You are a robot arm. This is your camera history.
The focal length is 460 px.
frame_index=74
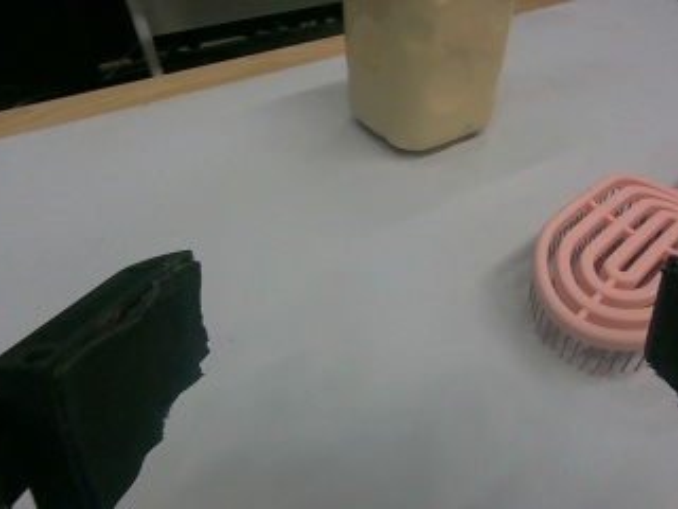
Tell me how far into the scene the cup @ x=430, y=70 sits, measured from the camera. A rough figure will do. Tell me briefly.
It's 252 millimeters away.
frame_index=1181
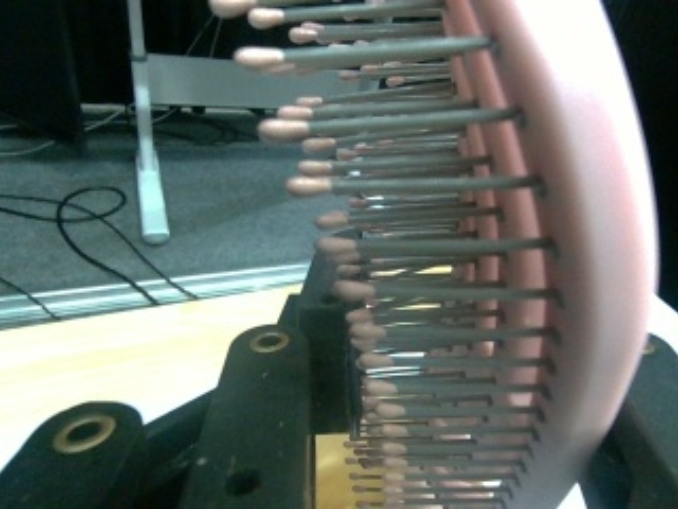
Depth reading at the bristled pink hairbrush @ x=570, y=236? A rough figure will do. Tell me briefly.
Depth: 49 millimeters.
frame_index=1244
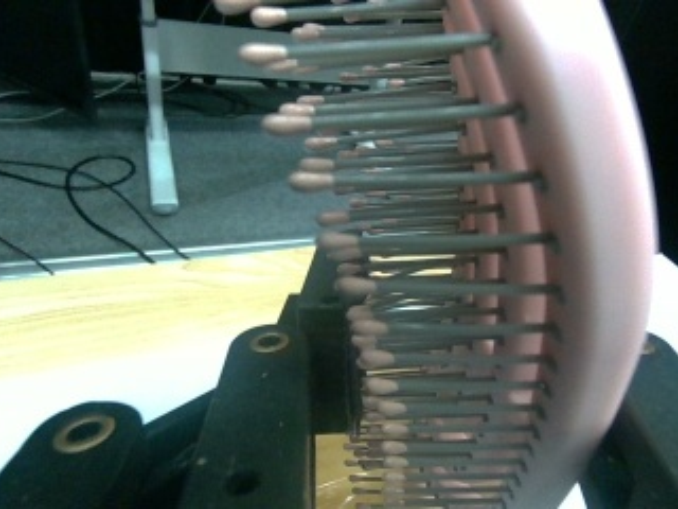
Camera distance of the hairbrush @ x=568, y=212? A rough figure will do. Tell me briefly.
Maybe 48 millimeters.
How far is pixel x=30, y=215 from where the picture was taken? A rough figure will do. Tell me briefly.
The camera is 1217 millimeters from pixel x=30, y=215.
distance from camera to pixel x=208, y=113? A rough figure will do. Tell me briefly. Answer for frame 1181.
About 1986 millimeters from the camera.
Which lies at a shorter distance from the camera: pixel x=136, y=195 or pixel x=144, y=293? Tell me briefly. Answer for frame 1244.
Pixel x=144, y=293 is closest.
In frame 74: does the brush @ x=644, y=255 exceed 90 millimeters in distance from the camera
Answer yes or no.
Yes.
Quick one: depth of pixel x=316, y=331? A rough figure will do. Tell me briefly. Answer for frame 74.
Close to 203 millimeters.
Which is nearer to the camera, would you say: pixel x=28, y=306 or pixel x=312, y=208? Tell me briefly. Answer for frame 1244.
It's pixel x=28, y=306.
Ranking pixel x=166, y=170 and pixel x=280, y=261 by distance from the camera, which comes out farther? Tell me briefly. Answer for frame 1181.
Pixel x=166, y=170 is more distant.
